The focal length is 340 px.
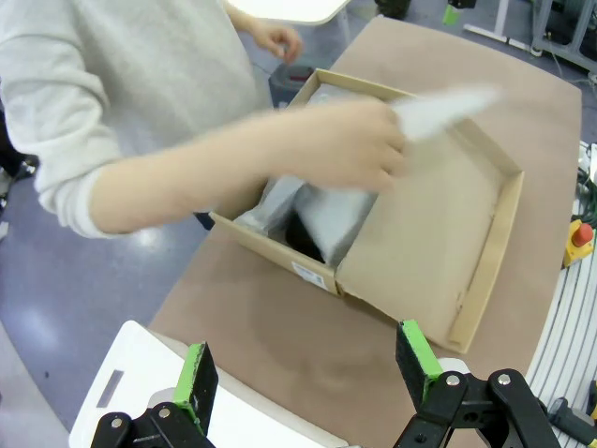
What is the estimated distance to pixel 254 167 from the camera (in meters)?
0.289

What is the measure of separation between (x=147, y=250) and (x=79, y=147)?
1585mm

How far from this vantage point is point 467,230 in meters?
0.512

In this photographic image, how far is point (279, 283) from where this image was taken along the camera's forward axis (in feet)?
1.818

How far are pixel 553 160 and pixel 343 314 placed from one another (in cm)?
51.9

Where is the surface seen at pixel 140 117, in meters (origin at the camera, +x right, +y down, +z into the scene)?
(-0.264, -0.178, 0.508)

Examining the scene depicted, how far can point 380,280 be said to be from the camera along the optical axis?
1.428ft

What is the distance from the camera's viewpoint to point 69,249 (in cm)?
192.3

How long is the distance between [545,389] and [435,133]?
53.0 cm

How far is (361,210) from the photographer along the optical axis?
46.0cm

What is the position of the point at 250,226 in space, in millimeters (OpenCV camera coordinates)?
(-71, 3, 502)

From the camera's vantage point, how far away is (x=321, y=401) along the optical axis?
1.517ft

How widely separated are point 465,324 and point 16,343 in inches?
105.82

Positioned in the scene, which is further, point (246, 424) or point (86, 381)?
point (86, 381)

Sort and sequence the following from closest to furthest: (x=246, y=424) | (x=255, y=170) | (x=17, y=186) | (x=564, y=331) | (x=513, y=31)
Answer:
1. (x=255, y=170)
2. (x=246, y=424)
3. (x=564, y=331)
4. (x=513, y=31)
5. (x=17, y=186)

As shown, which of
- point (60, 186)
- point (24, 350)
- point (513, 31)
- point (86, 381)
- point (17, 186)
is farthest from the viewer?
point (17, 186)

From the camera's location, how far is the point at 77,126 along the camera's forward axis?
0.330 m

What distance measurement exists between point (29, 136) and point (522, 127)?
33.20 inches

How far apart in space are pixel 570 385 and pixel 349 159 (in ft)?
2.119

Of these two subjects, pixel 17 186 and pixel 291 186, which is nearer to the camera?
pixel 291 186

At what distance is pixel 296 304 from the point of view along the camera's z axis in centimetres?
53.4

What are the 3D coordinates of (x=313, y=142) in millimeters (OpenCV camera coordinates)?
(13, -68, 279)

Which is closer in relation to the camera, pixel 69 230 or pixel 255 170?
pixel 255 170
